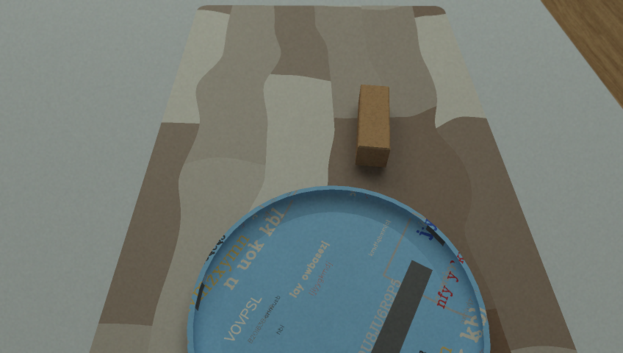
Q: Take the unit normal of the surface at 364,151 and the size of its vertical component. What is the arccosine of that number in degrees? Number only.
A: 89
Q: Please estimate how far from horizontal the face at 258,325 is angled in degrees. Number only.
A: 0
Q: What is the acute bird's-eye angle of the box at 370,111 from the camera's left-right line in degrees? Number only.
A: 84
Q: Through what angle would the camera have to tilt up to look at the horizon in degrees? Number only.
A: 53
